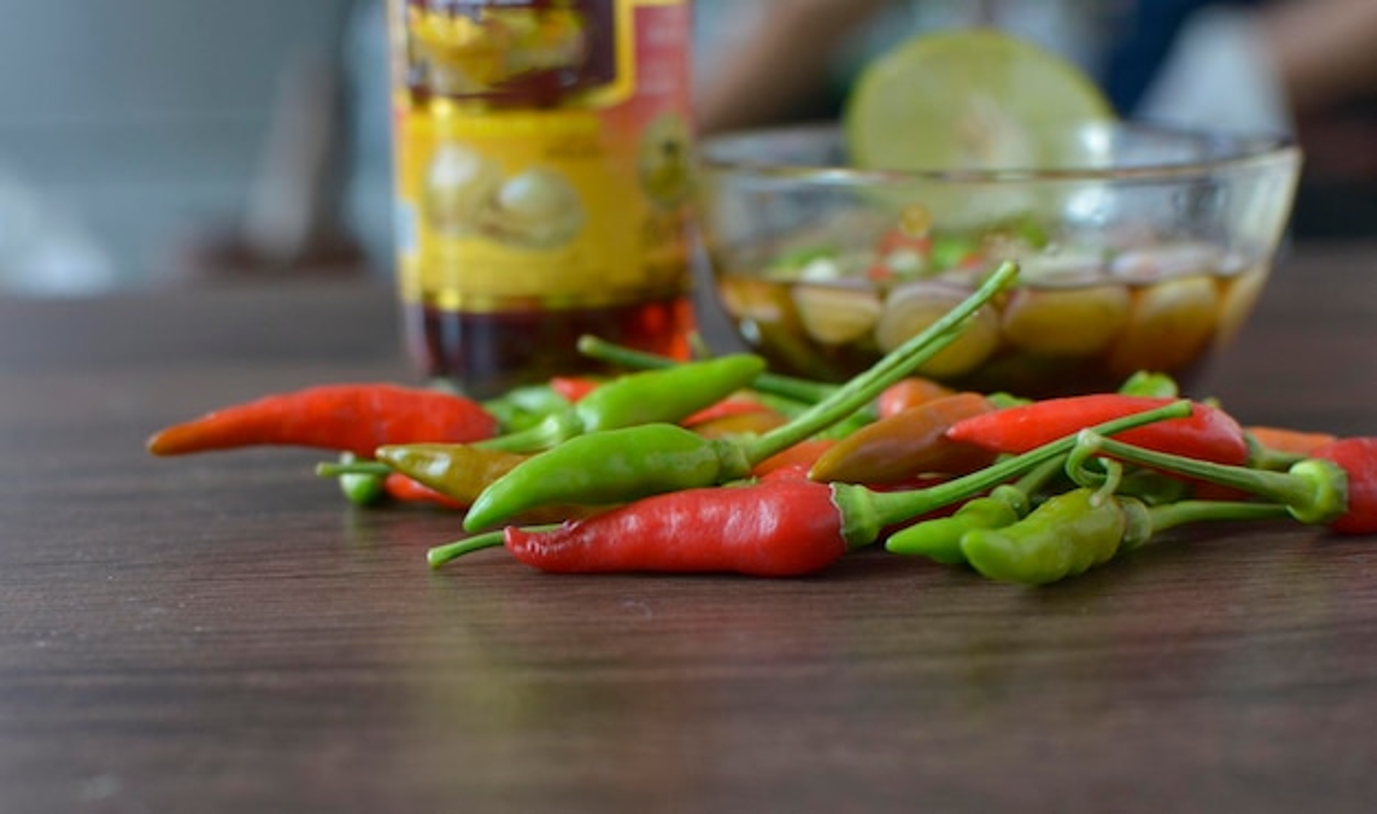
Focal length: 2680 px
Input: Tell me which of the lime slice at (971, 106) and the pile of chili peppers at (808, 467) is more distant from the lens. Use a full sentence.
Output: In this photo, of the lime slice at (971, 106) and the pile of chili peppers at (808, 467), the more distant one is the lime slice.
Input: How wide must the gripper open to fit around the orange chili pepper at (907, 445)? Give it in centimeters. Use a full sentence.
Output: The orange chili pepper at (907, 445) is approximately 0.8 centimeters in width.
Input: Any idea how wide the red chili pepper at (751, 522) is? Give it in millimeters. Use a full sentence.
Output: In reality, the red chili pepper at (751, 522) is 11 millimeters wide.
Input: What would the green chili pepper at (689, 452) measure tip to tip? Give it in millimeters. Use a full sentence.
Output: The maximum extent of the green chili pepper at (689, 452) is roughly 79 millimeters.
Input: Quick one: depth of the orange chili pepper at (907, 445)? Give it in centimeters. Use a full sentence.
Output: The orange chili pepper at (907, 445) lies at roughly 35.6 centimeters from the camera.
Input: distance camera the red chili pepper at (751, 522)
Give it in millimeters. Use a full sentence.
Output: The estimated depth of the red chili pepper at (751, 522) from the camera is 339 millimeters.
